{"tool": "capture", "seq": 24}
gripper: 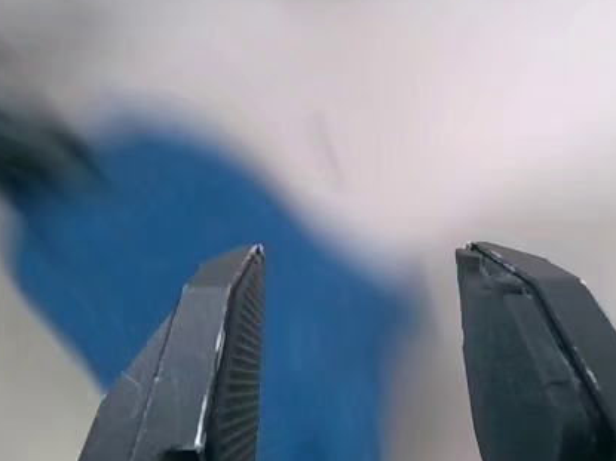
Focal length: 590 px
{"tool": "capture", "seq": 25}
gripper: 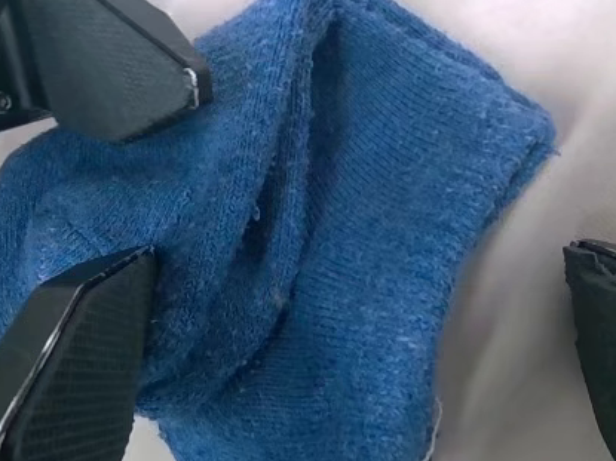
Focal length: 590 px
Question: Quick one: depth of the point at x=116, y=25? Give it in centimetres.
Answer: Its depth is about 10.3 cm.

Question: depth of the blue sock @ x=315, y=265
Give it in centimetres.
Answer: I'd say 10.3 cm.

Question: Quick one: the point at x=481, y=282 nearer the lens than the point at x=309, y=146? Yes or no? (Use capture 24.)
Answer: yes

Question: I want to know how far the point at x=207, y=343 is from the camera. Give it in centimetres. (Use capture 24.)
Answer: Approximately 6.9 cm.

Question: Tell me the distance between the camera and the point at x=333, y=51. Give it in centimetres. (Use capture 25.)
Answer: Approximately 10.7 cm.

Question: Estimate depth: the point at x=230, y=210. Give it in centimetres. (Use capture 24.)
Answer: 20.7 cm, roughly.

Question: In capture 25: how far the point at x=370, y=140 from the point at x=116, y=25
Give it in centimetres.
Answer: 5.0 cm or so.

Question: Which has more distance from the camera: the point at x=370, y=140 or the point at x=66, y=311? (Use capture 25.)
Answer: The point at x=370, y=140 is the farther one.

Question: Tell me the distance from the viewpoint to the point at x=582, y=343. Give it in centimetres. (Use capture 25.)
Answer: Approximately 8.9 cm.

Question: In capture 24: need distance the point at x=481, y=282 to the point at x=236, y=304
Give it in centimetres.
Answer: That's roughly 3.6 cm.

